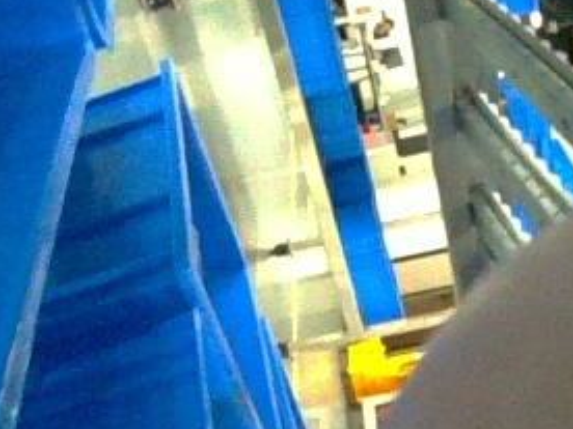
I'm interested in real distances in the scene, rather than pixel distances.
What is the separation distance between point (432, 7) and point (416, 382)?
90.3cm

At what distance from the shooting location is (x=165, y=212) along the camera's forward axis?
75.8cm

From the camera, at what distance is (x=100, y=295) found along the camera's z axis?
2.260 ft

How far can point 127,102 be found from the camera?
3.132 ft

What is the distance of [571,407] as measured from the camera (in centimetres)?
5.9

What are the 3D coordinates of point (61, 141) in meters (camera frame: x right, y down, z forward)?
(-0.112, -0.036, 0.430)

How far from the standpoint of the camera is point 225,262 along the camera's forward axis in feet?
3.73

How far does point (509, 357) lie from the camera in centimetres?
6.5

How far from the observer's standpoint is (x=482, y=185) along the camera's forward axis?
3.324 feet

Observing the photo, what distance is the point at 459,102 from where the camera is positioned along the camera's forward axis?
3.229 ft

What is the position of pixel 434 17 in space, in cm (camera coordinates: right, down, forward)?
(16.4, -21.7, 93.1)

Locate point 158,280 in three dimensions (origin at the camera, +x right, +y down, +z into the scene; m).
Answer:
(-0.103, 0.054, 0.683)

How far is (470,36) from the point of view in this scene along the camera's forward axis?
90.6 cm
